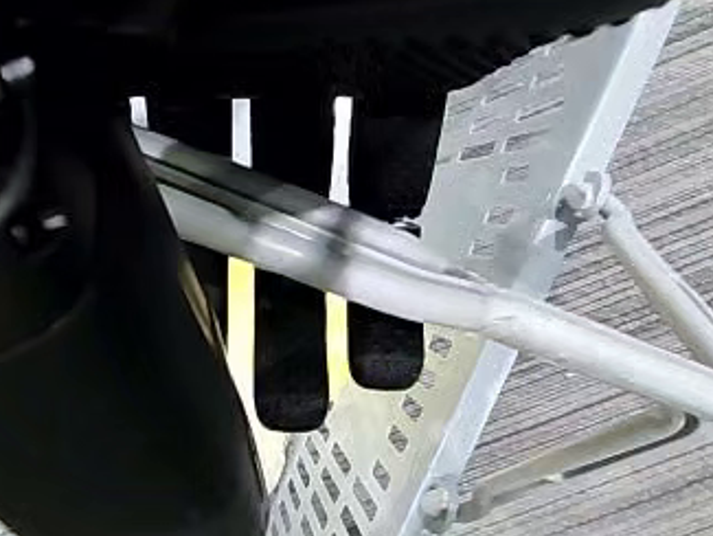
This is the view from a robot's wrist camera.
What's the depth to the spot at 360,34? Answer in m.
The camera is 0.063 meters from the spot at 360,34.
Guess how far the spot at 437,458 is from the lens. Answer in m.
0.229 meters from the camera.
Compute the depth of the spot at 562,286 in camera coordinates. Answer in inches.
Maybe 28.1 inches.
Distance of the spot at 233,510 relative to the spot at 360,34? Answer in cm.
I get 6.8 centimeters.
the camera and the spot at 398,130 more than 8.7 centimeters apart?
Yes.
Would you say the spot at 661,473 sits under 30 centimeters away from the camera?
No.
